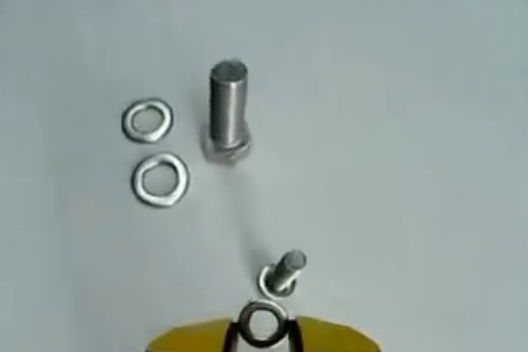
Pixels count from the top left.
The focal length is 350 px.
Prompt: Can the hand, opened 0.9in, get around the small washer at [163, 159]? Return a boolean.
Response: False

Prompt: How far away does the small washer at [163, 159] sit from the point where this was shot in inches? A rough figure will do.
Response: 8

